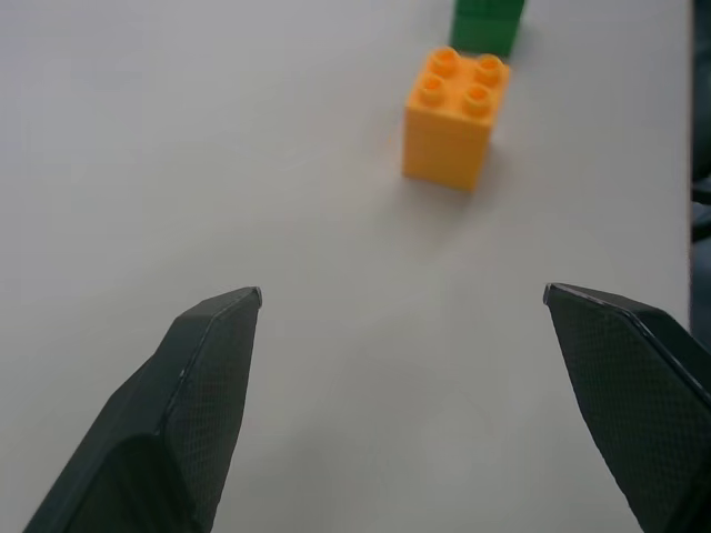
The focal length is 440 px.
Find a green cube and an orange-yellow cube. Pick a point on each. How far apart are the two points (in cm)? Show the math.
Green cube: pixel (478, 36), depth ≈ 21.0 cm
Orange-yellow cube: pixel (456, 99), depth ≈ 15.8 cm
Gap across the image ≈ 5.6 cm
Depth gap = 21.0 - 15.8 = 5.2 cm
Total distance = √(gap across the image² + depth gap²) = √(5.6² + 5.2²) = 7.6 cm
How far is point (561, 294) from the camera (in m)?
0.093
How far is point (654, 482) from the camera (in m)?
0.065
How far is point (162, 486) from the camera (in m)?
0.059
